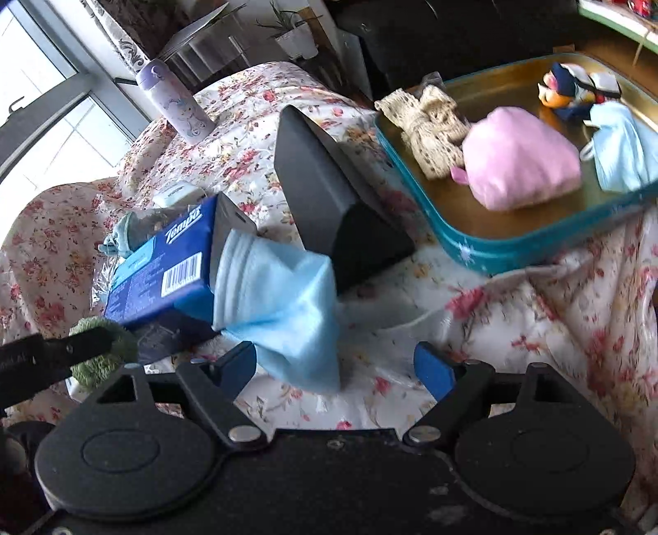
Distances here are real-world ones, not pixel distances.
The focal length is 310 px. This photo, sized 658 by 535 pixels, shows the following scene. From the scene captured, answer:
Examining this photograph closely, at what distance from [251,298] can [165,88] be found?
1.496 ft

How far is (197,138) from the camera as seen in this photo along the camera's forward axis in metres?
0.464

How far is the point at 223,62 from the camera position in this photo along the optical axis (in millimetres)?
715

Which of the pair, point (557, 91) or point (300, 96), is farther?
point (300, 96)

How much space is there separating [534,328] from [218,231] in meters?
0.205

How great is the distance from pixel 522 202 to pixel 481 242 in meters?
0.051

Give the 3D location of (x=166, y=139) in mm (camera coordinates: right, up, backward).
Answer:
(-383, 298, -572)

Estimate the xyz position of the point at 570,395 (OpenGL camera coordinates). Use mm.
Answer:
(69, -37, -66)

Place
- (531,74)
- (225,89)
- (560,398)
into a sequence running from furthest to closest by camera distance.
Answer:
(225,89)
(531,74)
(560,398)

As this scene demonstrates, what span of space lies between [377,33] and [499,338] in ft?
3.034

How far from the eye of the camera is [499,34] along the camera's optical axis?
2.312ft

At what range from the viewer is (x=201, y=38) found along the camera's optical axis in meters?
0.628

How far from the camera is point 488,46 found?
29.54 inches

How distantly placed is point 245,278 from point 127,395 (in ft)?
0.272

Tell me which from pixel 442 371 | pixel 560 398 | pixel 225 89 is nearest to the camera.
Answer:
pixel 560 398

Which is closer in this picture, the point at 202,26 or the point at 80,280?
the point at 80,280

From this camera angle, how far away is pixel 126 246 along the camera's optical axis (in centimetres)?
23.9

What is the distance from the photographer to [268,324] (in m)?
0.144

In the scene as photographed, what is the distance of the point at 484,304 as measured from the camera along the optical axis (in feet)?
0.485

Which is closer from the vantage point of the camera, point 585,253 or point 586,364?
point 586,364

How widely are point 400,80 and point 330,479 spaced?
1.077 m

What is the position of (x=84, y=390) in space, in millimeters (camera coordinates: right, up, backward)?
(-168, -79, -142)

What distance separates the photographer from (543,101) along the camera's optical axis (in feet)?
0.702
